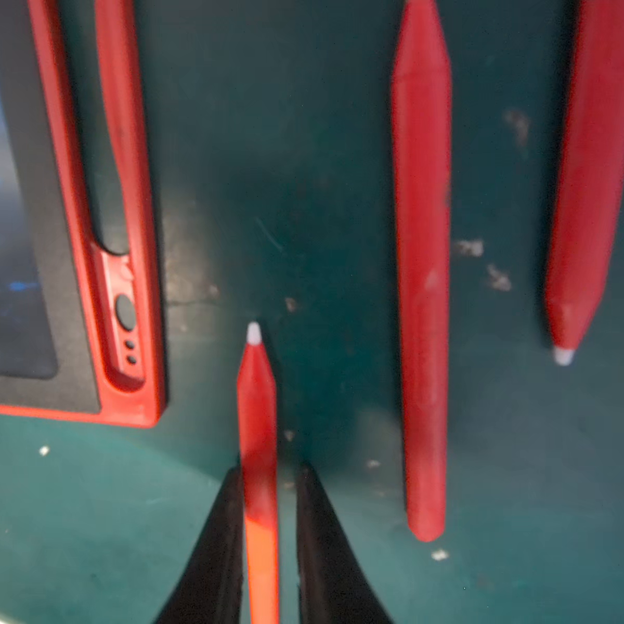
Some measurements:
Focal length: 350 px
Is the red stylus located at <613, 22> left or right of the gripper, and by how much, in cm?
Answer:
5.2 centimeters to the right
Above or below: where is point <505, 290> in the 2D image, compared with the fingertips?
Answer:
above
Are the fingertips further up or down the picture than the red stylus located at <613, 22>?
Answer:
down
